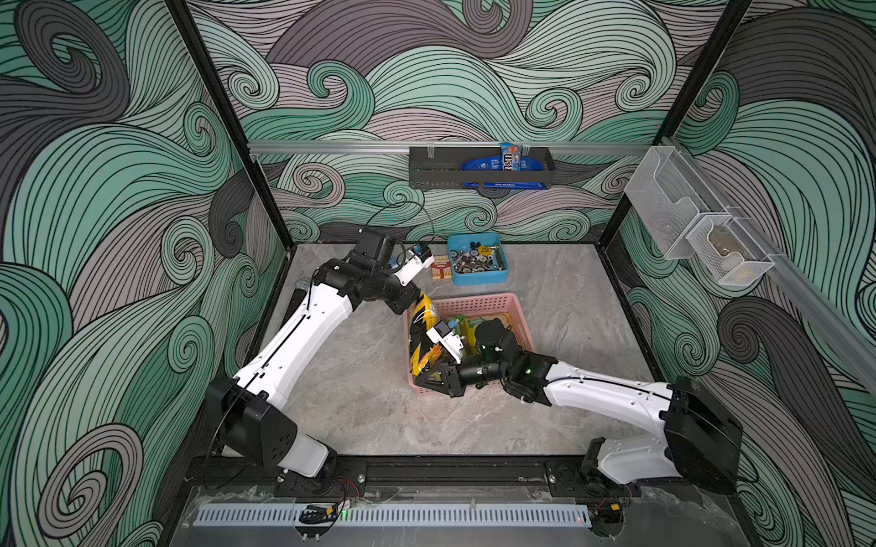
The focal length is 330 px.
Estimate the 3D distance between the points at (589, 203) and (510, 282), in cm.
39.6
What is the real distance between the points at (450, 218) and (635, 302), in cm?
68.2
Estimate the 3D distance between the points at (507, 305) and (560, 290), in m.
0.22
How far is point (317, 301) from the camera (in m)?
0.50
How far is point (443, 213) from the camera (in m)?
1.19
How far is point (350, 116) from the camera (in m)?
0.92
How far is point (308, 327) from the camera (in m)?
0.48
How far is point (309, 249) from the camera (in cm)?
122.4
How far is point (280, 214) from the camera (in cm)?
117.4
